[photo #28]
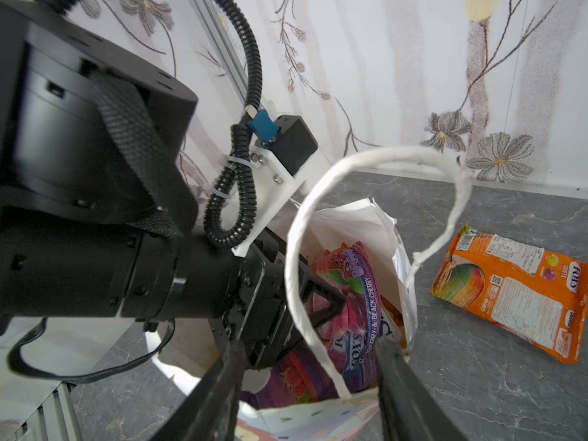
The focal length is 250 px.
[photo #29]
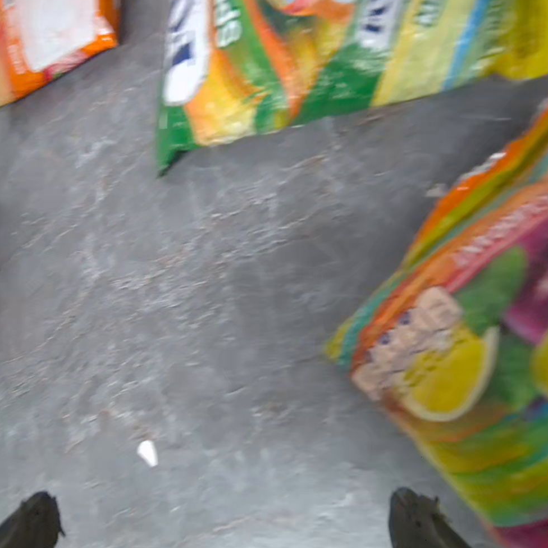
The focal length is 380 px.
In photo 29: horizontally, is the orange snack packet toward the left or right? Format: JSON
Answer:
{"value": "left"}
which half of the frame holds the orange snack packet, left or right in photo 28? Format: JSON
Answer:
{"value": "right"}
